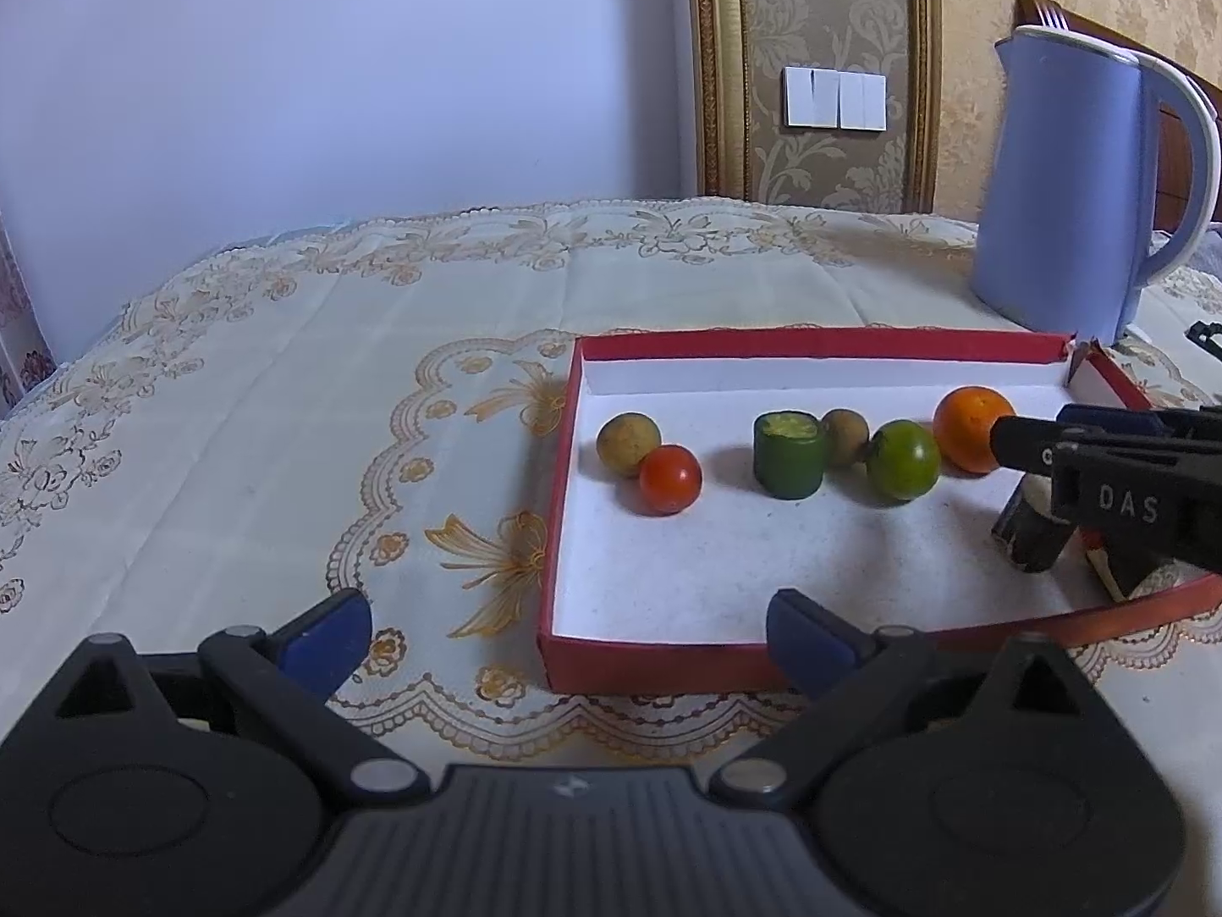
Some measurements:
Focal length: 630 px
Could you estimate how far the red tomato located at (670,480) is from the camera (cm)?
24.9 cm.
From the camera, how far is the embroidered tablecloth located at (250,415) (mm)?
353 mm.
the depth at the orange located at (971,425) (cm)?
24.5 cm.
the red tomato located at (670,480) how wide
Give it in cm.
2.6 cm.
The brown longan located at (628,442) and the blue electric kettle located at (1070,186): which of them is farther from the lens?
The blue electric kettle.
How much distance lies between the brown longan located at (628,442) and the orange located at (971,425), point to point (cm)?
15.9 cm.
